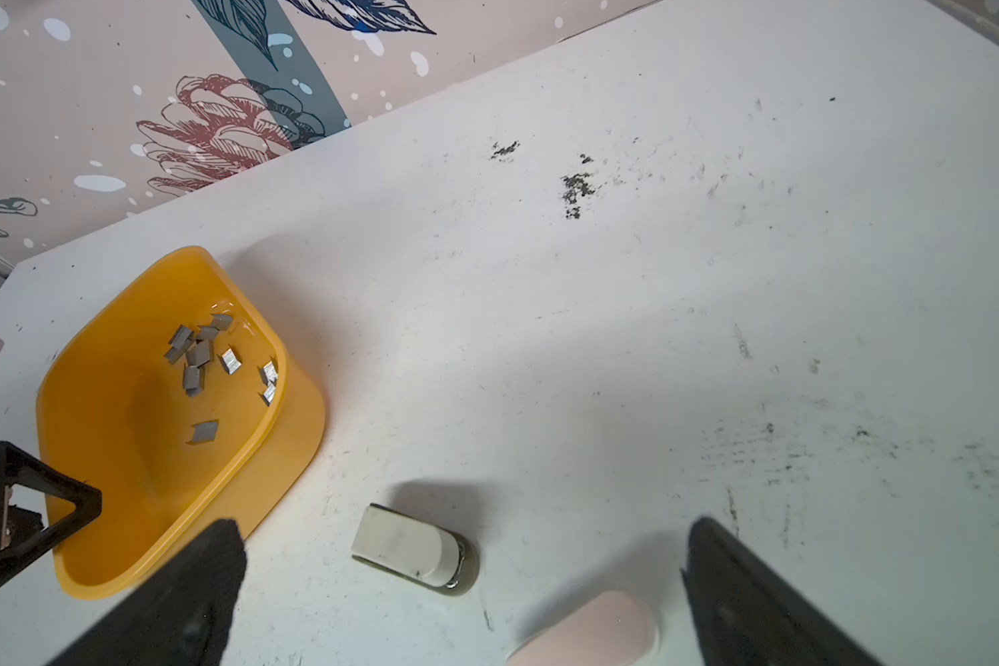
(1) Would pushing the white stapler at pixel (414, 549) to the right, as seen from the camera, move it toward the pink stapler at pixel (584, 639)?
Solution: Yes
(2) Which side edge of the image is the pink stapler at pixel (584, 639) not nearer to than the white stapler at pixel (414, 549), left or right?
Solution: Left
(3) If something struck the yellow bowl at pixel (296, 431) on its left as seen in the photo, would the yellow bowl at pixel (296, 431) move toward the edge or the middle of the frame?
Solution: The middle
